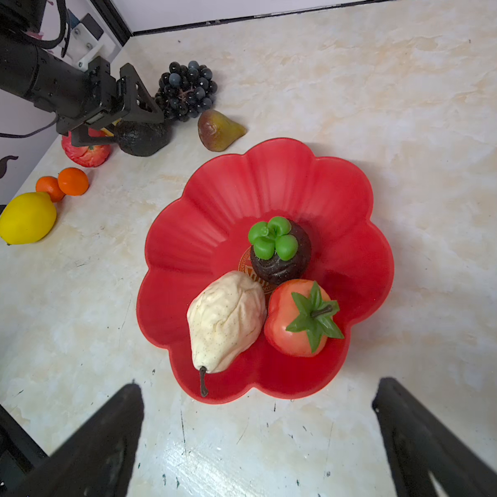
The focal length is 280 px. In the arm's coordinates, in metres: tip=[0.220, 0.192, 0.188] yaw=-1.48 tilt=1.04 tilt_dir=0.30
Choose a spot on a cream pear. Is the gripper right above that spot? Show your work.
Cream pear: pixel (226, 319)
Where the gripper would land: (329, 410)
Gap right in the image ≈ -0.070 m
Gap up in the image ≈ 0.061 m
Image right, in the arm's axes = (cos(yaw), sin(yaw)) = (cos(-1.48), sin(-1.48)) = (0.091, -0.996)
Image up, in the arm's axes = (-sin(yaw), cos(yaw)) = (0.996, 0.091)
Move = gap right * image right + gap up * image up = -0.070 * (0.091, -0.996) + 0.061 * (0.996, 0.091) = (0.054, 0.075) m
New position = tip + move = (0.220, 0.192) + (0.054, 0.075) = (0.274, 0.267) m
Distance to move = sqrt(0.054^2 + 0.075^2) = 0.092 m
Lined up (within 0.02 m)? 0.092 >= 0.02, so no
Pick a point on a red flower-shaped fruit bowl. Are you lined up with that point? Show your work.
Red flower-shaped fruit bowl: pixel (259, 181)
Where the gripper would land: (329, 410)
Gap right in the image ≈ -0.053 m
Gap up in the image ≈ 0.224 m
Image right, in the arm's axes = (cos(yaw), sin(yaw)) = (cos(-1.48), sin(-1.48)) = (0.091, -0.996)
Image up, in the arm's axes = (-sin(yaw), cos(yaw)) = (0.996, 0.091)
Move = gap right * image right + gap up * image up = -0.053 * (0.091, -0.996) + 0.224 * (0.996, 0.091) = (0.218, 0.073) m
New position = tip + move = (0.220, 0.192) + (0.218, 0.073) = (0.438, 0.265) m
Distance to move = sqrt(0.218^2 + 0.073^2) = 0.230 m
Lined up (within 0.02 m)? 0.230 >= 0.02, so no
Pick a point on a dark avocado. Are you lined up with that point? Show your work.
Dark avocado: pixel (143, 140)
Where the gripper would land: (329, 410)
Gap right in the image ≈ -0.244 m
Gap up in the image ≈ 0.346 m
Image right, in the arm's axes = (cos(yaw), sin(yaw)) = (cos(-1.48), sin(-1.48)) = (0.091, -0.996)
Image up, in the arm's axes = (-sin(yaw), cos(yaw)) = (0.996, 0.091)
Move = gap right * image right + gap up * image up = -0.244 * (0.091, -0.996) + 0.346 * (0.996, 0.091) = (0.322, 0.275) m
New position = tip + move = (0.220, 0.192) + (0.322, 0.275) = (0.542, 0.467) m
Distance to move = sqrt(0.322^2 + 0.275^2) = 0.423 m
Lined up (within 0.02 m)? 0.423 >= 0.02, so no
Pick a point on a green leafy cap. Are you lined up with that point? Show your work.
Green leafy cap: pixel (296, 321)
Where the gripper would land: (329, 410)
Gap right in the image ≈ -0.009 m
Gap up in the image ≈ 0.053 m
Image right, in the arm's axes = (cos(yaw), sin(yaw)) = (cos(-1.48), sin(-1.48)) = (0.091, -0.996)
Image up, in the arm's axes = (-sin(yaw), cos(yaw)) = (0.996, 0.091)
Move = gap right * image right + gap up * image up = -0.009 * (0.091, -0.996) + 0.053 * (0.996, 0.091) = (0.052, 0.014) m
New position = tip + move = (0.220, 0.192) + (0.052, 0.014) = (0.272, 0.206) m
Distance to move = sqrt(0.052^2 + 0.014^2) = 0.054 m
Lined up (within 0.02 m)? 0.054 >= 0.02, so no
